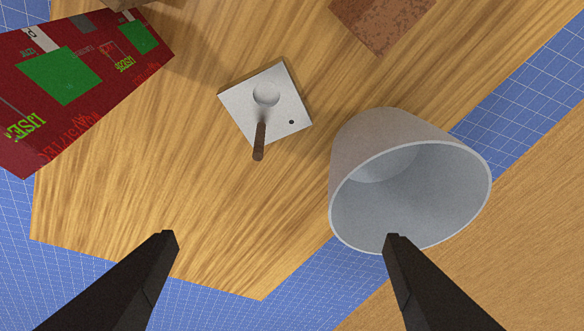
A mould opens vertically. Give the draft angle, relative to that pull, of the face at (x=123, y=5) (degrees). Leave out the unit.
0
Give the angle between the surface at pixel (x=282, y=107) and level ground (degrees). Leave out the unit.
0
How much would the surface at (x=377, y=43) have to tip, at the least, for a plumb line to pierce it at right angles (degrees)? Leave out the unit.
0
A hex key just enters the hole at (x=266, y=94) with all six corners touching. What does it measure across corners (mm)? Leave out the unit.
23
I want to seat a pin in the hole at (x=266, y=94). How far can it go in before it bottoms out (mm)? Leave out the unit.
7
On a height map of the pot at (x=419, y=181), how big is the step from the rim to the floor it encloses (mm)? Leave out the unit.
82
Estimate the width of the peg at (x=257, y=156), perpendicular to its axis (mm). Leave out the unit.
8
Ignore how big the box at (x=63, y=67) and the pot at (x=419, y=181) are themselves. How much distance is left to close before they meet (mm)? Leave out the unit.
142
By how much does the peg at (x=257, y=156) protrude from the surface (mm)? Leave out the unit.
48
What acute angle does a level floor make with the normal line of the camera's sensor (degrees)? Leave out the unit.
53
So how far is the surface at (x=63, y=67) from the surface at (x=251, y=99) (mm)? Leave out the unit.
124
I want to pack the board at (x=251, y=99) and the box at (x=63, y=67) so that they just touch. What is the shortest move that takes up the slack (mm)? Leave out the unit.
41
